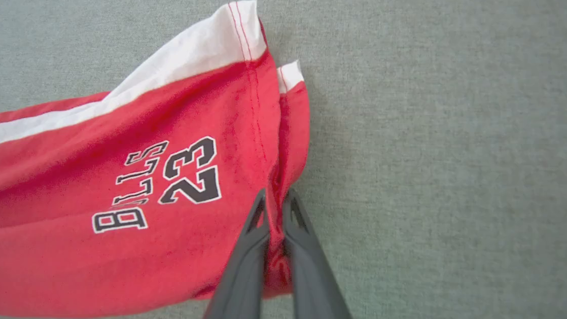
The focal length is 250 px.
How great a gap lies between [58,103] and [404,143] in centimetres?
23.8

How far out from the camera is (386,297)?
0.406ft

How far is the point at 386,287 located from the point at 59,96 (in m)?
0.272

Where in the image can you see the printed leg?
(276,205)

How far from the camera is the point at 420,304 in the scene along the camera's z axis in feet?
0.396

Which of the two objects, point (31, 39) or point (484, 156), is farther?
point (31, 39)

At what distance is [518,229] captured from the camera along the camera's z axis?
0.121 m

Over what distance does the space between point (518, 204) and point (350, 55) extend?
0.405 feet

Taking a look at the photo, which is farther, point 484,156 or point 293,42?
point 293,42

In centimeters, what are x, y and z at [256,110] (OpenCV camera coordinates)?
(-1.5, -2.7, 13.9)

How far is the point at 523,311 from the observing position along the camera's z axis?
0.372ft

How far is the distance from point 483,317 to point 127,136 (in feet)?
0.698

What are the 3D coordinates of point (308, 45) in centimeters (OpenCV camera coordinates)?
(1.6, -7.7, 16.9)

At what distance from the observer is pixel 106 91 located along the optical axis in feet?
0.614

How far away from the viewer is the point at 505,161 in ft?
0.428

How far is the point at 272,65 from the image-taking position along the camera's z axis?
146mm

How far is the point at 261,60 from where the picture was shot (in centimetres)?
14.8
